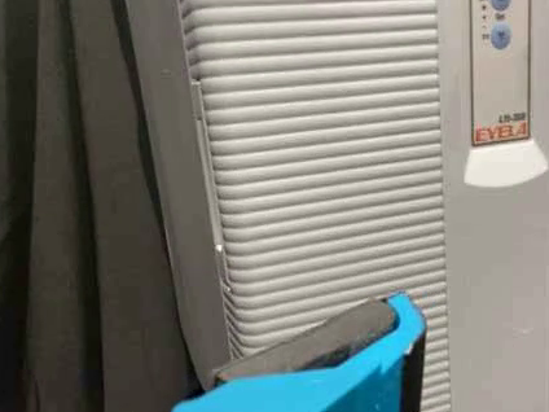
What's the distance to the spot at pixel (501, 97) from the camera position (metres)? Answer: 0.295 m from the camera.
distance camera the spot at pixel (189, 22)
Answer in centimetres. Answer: The spot at pixel (189, 22) sits about 25.6 cm away.
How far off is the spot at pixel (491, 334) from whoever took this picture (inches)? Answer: Its depth is about 12.4 in.
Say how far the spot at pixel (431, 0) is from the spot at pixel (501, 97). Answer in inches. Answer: 2.4 in or so.
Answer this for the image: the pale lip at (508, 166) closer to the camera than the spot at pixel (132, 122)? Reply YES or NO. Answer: YES
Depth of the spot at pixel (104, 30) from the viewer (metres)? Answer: About 0.522 m from the camera.
